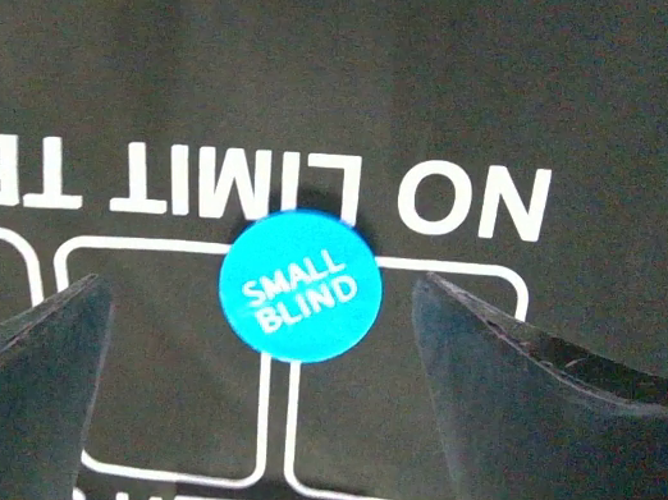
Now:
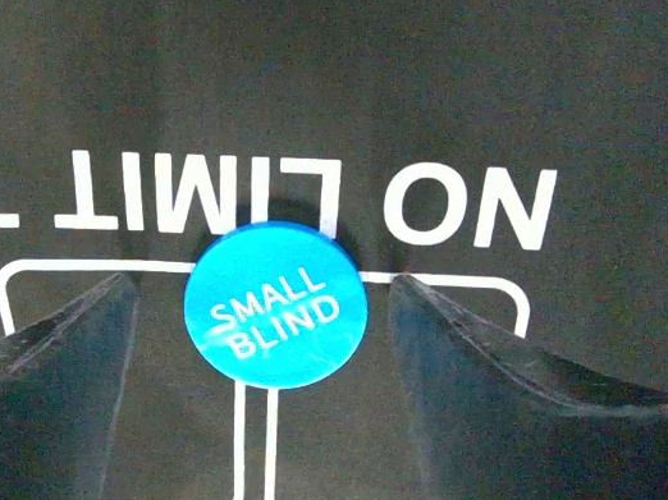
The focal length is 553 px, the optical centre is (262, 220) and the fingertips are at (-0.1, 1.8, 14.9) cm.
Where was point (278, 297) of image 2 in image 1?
[303, 276]
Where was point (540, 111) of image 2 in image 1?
[538, 116]
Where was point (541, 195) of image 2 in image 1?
[538, 192]
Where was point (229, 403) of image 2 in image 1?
[255, 374]
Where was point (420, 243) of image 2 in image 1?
[430, 233]
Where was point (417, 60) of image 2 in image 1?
[430, 70]
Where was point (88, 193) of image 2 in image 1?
[142, 180]
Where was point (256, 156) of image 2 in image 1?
[288, 151]
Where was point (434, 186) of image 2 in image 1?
[443, 181]
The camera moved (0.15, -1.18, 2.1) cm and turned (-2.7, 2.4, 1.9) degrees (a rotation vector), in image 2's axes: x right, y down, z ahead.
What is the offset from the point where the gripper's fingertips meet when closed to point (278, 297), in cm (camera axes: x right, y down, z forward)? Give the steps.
Match in image 1: (303, 276)
Lens distortion: small
Corrected for the turn = (303, 276) rotated by (2.7, -2.4, -1.9) degrees = (281, 249)
Shift in y = 249 − 297 = -48 px
Pixels from centre = 249 − 220 = 29 px
Depth = (focal length × move down − pixels from centre × move ahead) / shift = (553 × (-1.18) − 29 × 2.1) / (-48) = (-652.54 − 60.9) / (-48) = -713.44 / (-48) = 14.9 cm
Right of the camera = (x − centre x) × depth / focal length = (278 − 262) × 14.9 / 553 = 0.4 cm
Down from the camera = (y − centre y) × depth / focal length = (297 − 220) × 14.9 / 553 = 2.1 cm
Offset = (right, down, depth) − fingertips = (0.4, 2.1, 14.9) − (-0.1, 1.8, 14.9) = (0.5, 0.3, 0.0) cm
If I closed now, would that point be between the fingertips? yes
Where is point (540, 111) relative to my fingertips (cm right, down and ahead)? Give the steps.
Match in image 1: (538, 116)
Lens distortion: small
Corrected for the turn = (538, 116) rotated by (2.7, -2.4, -1.9) degrees = (508, 82)
Shift in x = 508 − 540 = -32 px
Pixels from centre = 508 − 262 = 246 px
Depth = (focal length × move right − pixels from centre × move ahead) / shift = (553 × 0.15 − 246 × 2.1) / (-32) = (82.95 − 516.6) / (-32) = -433.65 / (-32) = 13.6 cm
Right of the camera = (x − centre x) × depth / focal length = (540 − 262) × 13.6 / 553 = 6.8 cm
Down from the camera = (y − centre y) × depth / focal length = (111 − 220) × 13.6 / 553 = -2.7 cm
Offset = (right, down, depth) − fingertips = (6.8, -2.7, 13.6) − (-0.1, 1.8, 14.9) = (6.9, -4.5, -1.3) cm
If I closed now, would that point be between the fingertips? no
